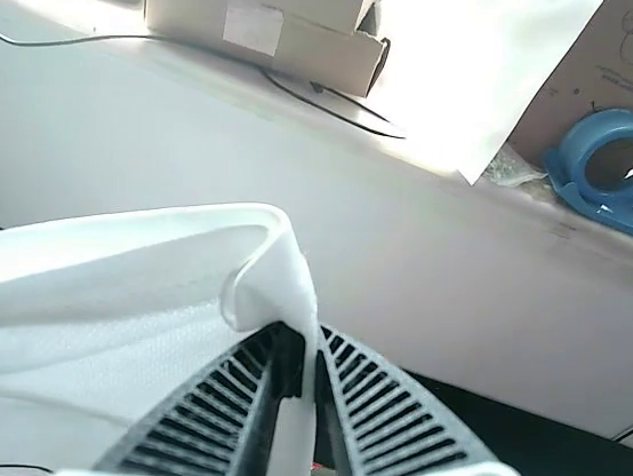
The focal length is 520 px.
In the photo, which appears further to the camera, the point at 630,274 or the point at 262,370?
the point at 630,274

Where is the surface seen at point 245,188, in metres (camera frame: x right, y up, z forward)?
(-0.071, 0.049, 0.517)

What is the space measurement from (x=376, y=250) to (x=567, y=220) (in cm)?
18.0

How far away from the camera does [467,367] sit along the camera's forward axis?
59.6 cm

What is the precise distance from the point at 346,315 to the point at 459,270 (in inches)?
5.33

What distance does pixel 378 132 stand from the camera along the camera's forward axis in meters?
0.475

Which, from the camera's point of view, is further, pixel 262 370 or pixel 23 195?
pixel 23 195

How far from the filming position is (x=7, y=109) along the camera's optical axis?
0.514m

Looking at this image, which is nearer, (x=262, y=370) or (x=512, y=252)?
(x=262, y=370)

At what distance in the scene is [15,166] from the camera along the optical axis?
54.7 centimetres

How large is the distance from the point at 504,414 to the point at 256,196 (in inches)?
15.30

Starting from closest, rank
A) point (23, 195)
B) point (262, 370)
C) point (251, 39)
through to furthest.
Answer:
point (262, 370) → point (251, 39) → point (23, 195)

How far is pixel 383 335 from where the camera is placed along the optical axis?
0.590m

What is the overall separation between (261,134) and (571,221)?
29.9 centimetres

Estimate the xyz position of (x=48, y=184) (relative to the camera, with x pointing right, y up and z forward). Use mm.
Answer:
(-281, 56, 552)

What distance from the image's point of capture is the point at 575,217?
0.477 metres

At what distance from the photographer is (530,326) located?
553mm

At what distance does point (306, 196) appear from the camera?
0.510 metres

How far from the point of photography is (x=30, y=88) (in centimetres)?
49.7

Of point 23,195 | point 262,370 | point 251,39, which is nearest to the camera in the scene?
point 262,370

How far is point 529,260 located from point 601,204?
0.082 metres

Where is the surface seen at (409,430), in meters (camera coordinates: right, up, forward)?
(0.016, -0.034, 0.090)
